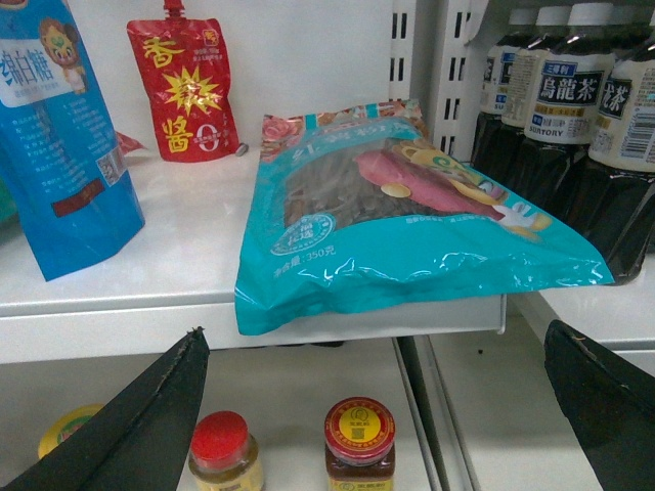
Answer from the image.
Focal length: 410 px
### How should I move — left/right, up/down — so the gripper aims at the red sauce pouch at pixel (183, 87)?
18cm left, then 0cm up

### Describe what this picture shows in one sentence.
Dark gripper fingers reach toward white shelves holding a teal bag, a blue pouch, a red pouch, dark bottles with white caps and some small jars.

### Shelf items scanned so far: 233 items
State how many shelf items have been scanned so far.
233 items

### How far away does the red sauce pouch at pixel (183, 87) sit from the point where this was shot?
45cm

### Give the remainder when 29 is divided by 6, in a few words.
The remainder is 5

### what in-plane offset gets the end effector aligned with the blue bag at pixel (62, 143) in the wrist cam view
18cm left, then 0cm up

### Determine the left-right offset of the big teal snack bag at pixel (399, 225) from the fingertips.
3cm right

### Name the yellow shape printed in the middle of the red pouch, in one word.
Starburst

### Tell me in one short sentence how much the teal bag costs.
I can't tell its price from the photo.

